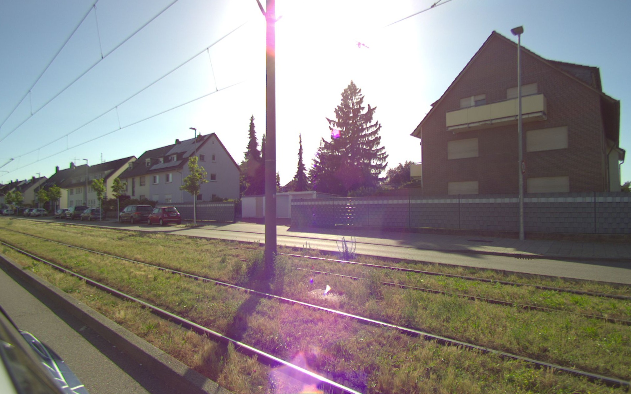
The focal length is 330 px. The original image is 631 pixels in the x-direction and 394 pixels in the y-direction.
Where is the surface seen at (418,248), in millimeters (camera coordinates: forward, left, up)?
(12805, -4224, -2008)

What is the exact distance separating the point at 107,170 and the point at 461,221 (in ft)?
242

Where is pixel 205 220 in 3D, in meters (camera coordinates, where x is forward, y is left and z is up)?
(29.82, 9.57, -2.19)

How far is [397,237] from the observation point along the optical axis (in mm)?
16126

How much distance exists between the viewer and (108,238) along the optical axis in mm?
16793

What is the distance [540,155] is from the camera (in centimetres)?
1870

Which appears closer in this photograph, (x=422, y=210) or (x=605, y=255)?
(x=605, y=255)

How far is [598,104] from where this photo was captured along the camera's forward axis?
1708 cm

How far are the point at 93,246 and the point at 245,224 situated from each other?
15.5 m

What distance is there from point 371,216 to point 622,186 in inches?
1043

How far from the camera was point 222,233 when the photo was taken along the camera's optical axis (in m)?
20.5

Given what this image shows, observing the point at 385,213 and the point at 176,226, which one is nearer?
the point at 385,213

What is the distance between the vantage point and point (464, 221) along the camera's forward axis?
1559 centimetres

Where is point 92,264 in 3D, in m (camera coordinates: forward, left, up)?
(8.52, 5.68, -1.73)

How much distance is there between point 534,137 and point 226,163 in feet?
130

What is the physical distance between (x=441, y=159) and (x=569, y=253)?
12.6 m

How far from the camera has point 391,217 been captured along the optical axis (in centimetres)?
1805

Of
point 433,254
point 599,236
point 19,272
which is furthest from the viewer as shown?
point 599,236

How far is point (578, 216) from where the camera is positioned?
42.8ft

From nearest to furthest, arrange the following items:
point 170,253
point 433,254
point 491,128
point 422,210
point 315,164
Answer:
point 170,253 < point 433,254 < point 422,210 < point 491,128 < point 315,164

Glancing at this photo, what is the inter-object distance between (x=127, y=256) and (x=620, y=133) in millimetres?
31262

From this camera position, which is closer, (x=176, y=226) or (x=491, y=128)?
(x=491, y=128)

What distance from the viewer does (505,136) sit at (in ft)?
65.6
